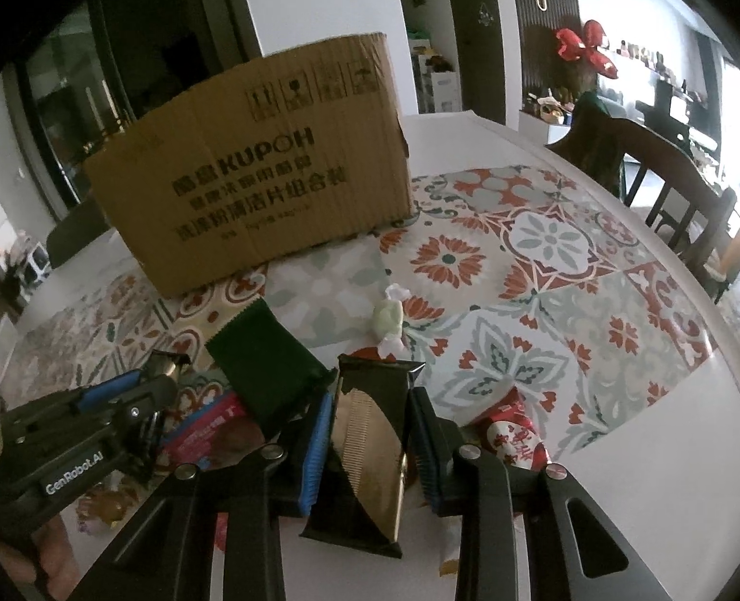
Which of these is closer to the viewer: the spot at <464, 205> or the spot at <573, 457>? spot at <573, 457>
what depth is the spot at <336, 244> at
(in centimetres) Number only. 23.8
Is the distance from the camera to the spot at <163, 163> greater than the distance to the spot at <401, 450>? Yes.
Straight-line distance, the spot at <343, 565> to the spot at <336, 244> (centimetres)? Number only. 21.8
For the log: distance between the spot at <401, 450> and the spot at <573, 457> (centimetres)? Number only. 8.9
